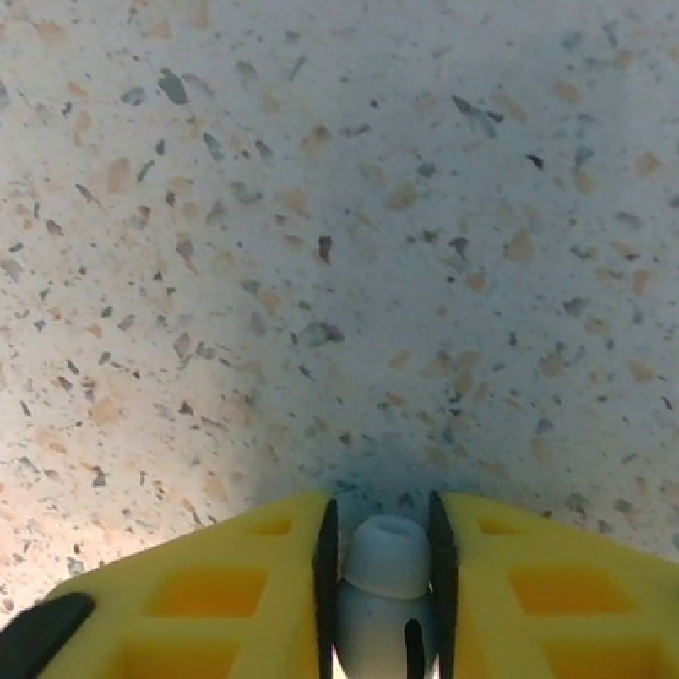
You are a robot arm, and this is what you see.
The gap between the jaw tips and the small white earbud at pixel (384, 576) is about 0.01 m.
